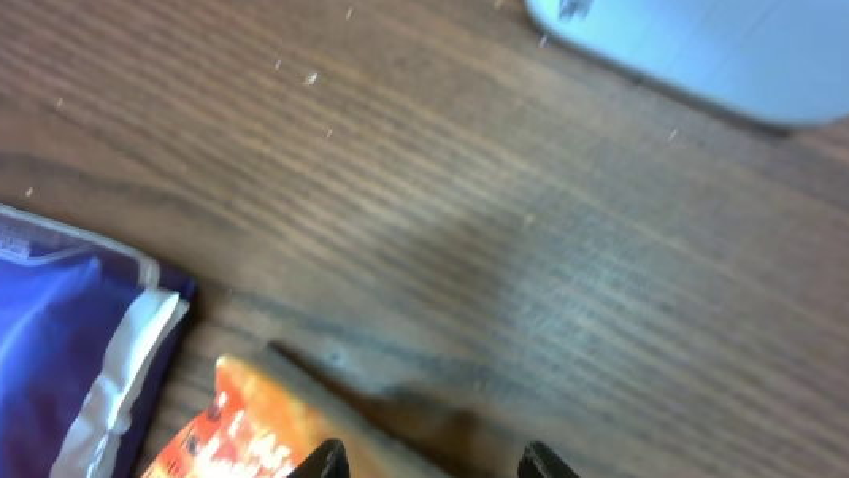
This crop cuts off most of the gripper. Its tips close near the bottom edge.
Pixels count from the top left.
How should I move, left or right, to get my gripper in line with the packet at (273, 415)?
Left for the packet at (273, 415).
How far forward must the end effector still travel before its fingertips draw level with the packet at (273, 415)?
I'd say 1.9 cm.
